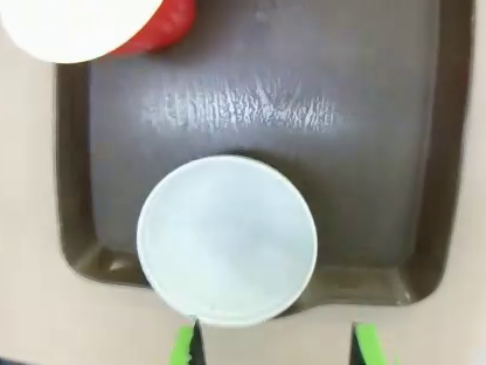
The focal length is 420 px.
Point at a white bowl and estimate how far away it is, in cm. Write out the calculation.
Location: (229, 246)
Opposite edges: (227, 156), (227, 325)
Span in pixels = 325 - 156 = 169 px
True span ≈ 11.3 cm
Distance from the camera = focal length · true span / span in pixels = 420 · 11.3 / 169 = 28.1 cm
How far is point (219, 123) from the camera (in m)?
0.290
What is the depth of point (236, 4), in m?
0.263
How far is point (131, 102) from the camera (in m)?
0.287
